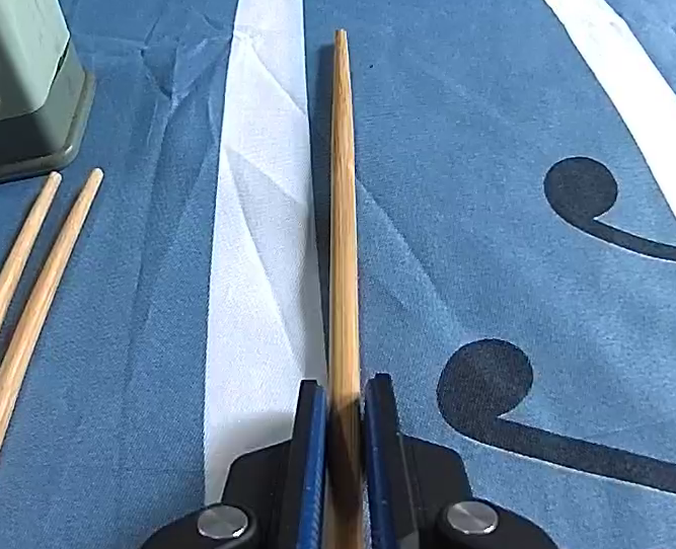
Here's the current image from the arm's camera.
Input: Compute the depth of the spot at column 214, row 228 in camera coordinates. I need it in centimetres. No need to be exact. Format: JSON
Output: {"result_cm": 17}
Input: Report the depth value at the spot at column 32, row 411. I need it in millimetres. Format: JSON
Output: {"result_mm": 135}
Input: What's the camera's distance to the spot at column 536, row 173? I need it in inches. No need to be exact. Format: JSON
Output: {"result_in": 7}
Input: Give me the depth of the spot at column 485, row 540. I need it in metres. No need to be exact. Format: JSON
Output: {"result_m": 0.08}
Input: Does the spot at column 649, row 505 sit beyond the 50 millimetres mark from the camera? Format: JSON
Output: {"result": true}
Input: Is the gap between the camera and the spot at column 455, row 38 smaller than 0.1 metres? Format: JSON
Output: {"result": false}
